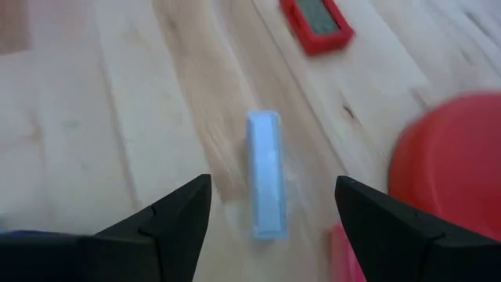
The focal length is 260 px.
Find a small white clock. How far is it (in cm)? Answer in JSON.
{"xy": [266, 174], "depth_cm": 11.9}
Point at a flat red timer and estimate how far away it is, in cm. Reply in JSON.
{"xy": [318, 23], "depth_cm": 18.8}
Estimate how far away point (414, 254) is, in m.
0.062
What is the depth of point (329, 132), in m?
0.169
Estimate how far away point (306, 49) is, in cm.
18.8
